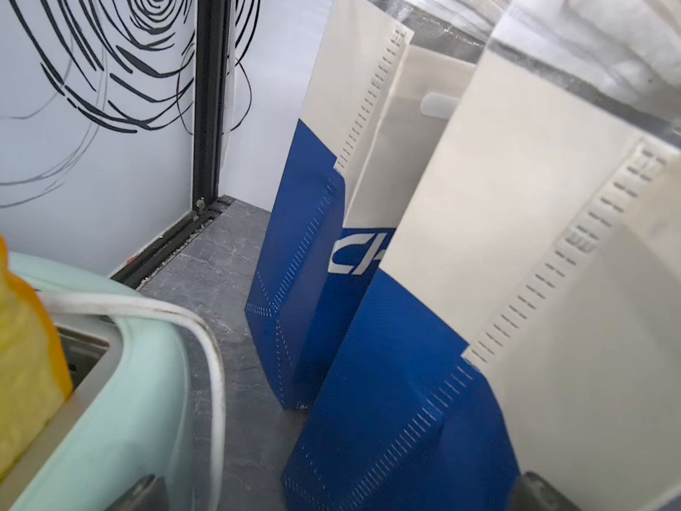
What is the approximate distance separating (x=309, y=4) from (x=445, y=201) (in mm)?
445

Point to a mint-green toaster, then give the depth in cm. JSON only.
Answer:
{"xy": [135, 381], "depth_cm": 12.0}

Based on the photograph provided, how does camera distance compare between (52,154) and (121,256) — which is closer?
(52,154)

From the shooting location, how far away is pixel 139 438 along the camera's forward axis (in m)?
0.113

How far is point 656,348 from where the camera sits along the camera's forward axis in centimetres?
8.0

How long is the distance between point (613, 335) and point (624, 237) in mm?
23

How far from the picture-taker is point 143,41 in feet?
1.259

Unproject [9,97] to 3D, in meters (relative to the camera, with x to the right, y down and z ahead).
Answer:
(-0.241, -0.107, 0.270)

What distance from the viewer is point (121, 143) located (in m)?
0.392

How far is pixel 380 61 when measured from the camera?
201 millimetres

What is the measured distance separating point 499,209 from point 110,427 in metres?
0.134

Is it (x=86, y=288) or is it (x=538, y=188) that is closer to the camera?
(x=538, y=188)

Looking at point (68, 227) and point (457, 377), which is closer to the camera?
point (457, 377)

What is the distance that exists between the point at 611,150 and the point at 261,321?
29.0 centimetres

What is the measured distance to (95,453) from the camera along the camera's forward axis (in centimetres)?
10.1

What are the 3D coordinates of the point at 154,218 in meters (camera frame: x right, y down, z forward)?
(-0.247, -0.044, 0.484)

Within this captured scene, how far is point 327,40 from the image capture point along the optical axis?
0.756 ft

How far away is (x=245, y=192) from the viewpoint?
0.595 meters
